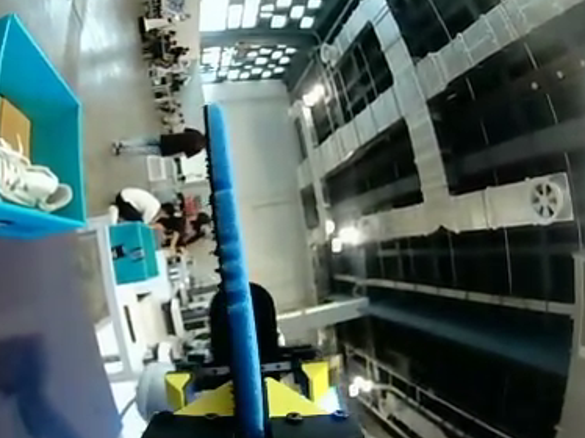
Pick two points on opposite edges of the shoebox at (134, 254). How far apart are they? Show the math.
True span ≈ 28.9 cm
Edges: (130, 222), (138, 283)
Span in pixels = sqrt((138 - 130)^2 + (283 - 222)^2) = 62 px
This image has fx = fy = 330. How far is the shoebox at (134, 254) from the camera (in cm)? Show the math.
Distance = focal length * true span / span in pixels = 330 * 28.9 / 62 = 153.8 cm
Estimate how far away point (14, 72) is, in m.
0.417
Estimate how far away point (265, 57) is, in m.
8.544
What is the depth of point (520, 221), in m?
4.193
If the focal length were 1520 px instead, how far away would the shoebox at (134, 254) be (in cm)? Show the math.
Distance = focal length * true span / span in pixels = 1520 * 28.9 / 62 = 708.5 cm
